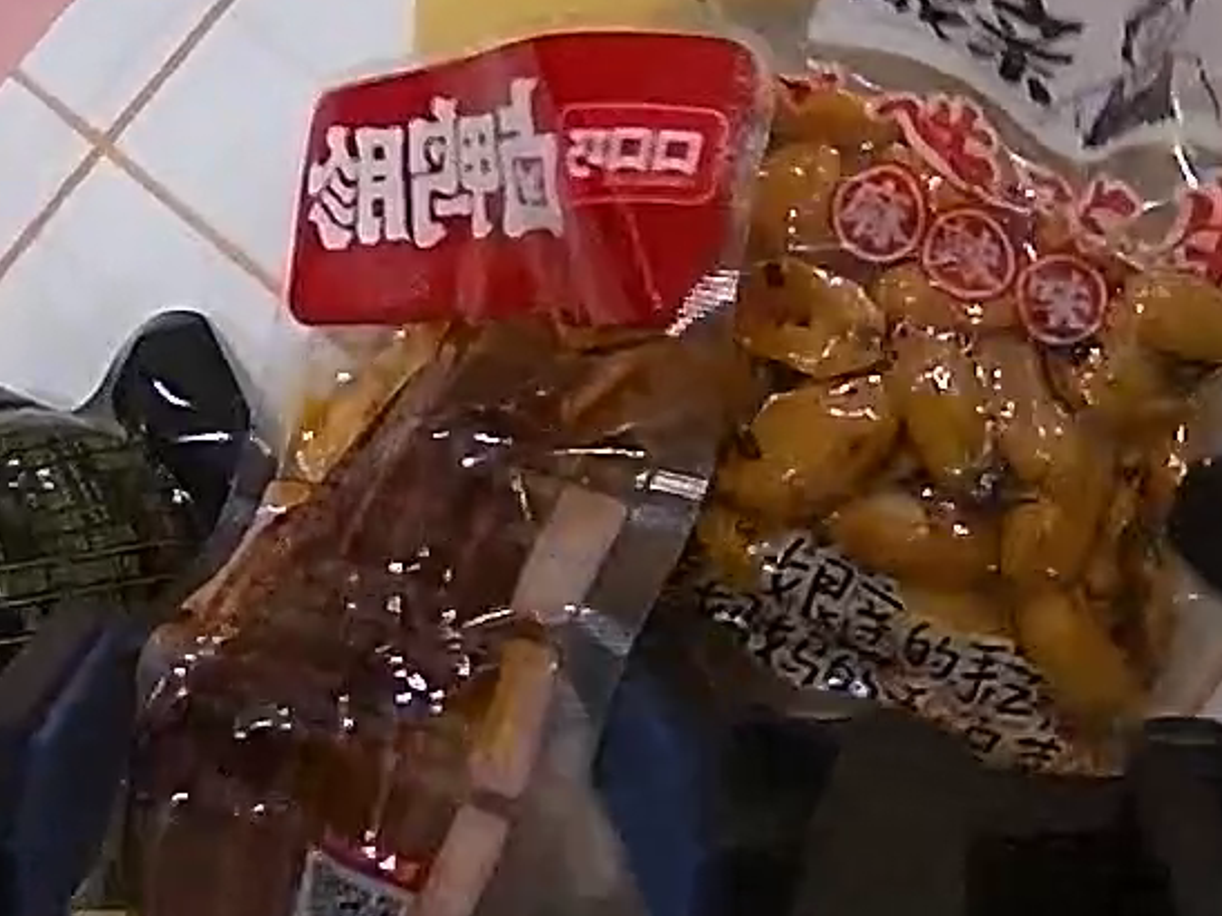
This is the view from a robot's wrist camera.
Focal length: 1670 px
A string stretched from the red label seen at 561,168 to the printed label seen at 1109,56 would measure 6 cm.
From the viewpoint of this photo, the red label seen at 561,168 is 15 cm away.
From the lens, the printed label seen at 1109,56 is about 16 cm away.
